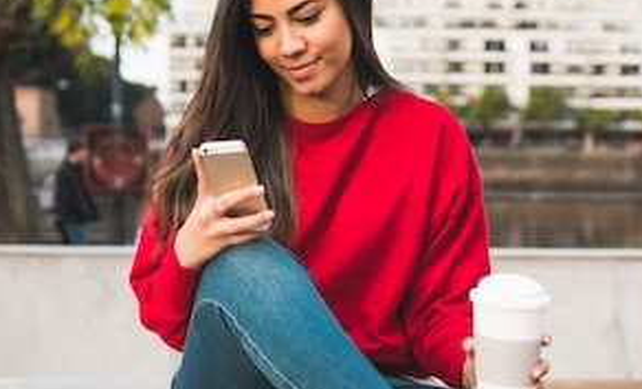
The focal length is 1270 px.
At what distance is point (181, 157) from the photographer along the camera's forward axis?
2.38 meters

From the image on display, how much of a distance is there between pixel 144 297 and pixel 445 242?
57 centimetres

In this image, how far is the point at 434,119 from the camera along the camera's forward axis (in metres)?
2.44

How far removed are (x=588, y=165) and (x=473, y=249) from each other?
64.3m

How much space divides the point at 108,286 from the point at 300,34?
374cm

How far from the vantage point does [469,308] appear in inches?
92.5

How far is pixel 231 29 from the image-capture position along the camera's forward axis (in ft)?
7.87

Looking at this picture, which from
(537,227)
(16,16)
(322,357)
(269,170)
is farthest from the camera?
(537,227)

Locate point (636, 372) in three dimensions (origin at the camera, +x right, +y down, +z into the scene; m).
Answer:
(1.45, 0.82, 5.81)

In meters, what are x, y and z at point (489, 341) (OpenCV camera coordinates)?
(0.26, 0.23, 1.99)

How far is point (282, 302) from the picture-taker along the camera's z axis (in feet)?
6.64

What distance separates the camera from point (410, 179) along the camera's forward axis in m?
2.38

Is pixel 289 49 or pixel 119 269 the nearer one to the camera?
pixel 289 49

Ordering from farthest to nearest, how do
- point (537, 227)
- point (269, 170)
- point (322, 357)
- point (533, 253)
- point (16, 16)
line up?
point (537, 227)
point (16, 16)
point (533, 253)
point (269, 170)
point (322, 357)

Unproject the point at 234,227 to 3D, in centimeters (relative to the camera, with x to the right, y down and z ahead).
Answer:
(-14, 5, 203)

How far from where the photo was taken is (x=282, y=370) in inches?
79.8

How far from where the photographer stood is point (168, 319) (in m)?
2.23

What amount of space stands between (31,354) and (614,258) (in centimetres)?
272

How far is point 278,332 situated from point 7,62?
24.1 ft

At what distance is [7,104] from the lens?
349 inches

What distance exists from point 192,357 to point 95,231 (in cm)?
1727

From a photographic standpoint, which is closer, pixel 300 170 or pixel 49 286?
pixel 300 170

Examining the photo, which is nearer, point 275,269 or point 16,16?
point 275,269
